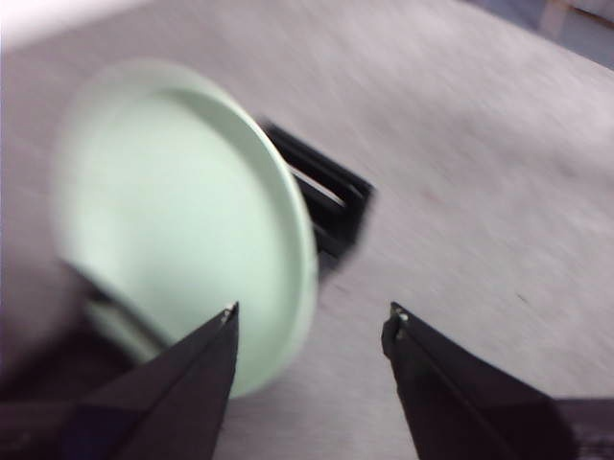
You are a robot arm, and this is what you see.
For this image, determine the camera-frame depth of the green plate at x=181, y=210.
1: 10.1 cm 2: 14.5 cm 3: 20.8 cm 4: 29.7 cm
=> 4
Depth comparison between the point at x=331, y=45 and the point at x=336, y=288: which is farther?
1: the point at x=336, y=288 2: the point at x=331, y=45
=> 2
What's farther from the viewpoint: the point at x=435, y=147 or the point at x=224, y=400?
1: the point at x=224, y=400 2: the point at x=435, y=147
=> 2
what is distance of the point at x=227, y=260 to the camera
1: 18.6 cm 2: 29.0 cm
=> 2
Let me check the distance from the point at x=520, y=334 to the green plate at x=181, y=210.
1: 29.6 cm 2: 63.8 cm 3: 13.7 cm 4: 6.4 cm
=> 1
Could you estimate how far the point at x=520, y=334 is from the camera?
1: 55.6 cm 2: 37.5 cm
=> 2
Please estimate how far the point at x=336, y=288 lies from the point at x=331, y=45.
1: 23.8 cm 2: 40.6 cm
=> 2
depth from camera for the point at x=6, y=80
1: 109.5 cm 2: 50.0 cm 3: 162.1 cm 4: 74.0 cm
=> 2
